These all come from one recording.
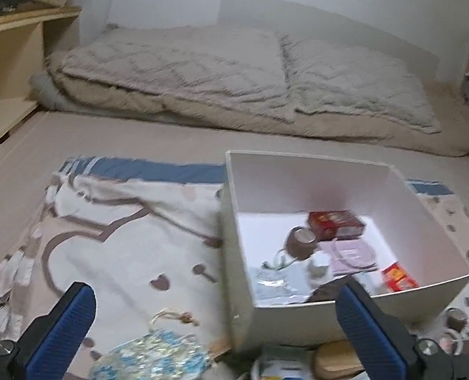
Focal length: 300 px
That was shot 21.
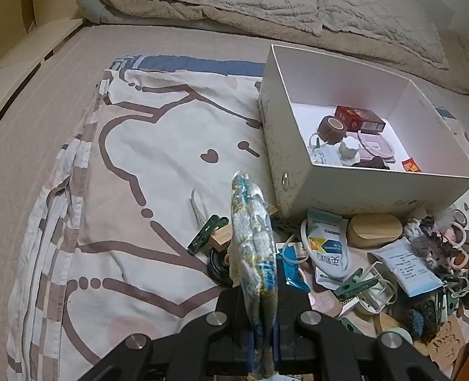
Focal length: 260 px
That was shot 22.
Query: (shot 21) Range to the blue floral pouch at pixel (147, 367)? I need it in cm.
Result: Approximately 22 centimeters.
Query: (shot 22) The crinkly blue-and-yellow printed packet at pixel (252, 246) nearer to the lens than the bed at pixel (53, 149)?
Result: yes
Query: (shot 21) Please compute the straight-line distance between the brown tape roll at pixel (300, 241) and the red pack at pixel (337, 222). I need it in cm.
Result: My estimate is 9 centimeters.
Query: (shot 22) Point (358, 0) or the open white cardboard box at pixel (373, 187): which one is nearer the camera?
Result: Going with the open white cardboard box at pixel (373, 187).
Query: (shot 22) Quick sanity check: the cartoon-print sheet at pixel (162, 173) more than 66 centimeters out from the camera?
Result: no
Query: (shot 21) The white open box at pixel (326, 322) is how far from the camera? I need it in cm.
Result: I'd estimate 26 centimeters.
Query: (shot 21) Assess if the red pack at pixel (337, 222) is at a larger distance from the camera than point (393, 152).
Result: no
